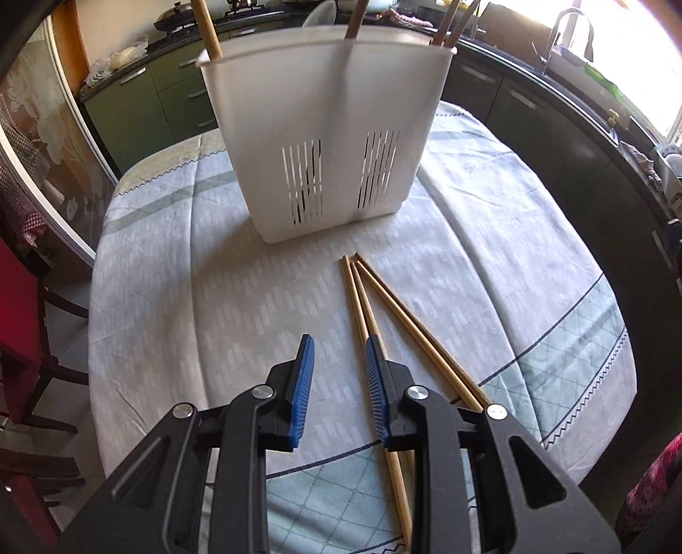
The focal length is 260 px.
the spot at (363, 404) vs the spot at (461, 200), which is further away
The spot at (461, 200)

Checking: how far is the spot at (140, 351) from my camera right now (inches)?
6.6 inches

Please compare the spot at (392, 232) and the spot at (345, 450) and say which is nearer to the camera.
The spot at (345, 450)

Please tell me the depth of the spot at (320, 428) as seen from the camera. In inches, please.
6.1 inches

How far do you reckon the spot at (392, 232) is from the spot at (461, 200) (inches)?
3.9 inches

